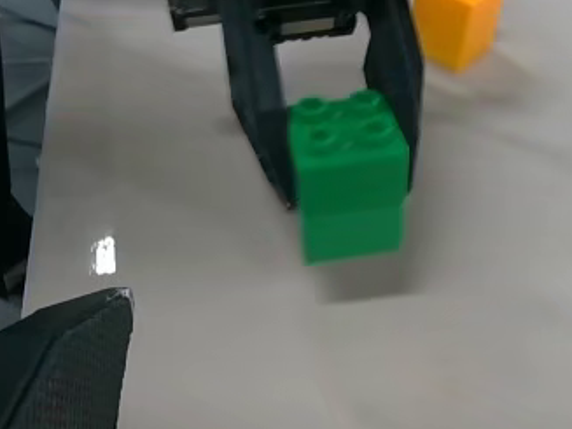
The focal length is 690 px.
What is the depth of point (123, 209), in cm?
26.0
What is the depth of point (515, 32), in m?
0.336
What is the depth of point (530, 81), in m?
0.311
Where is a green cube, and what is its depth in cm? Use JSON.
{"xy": [347, 142], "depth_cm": 19.3}
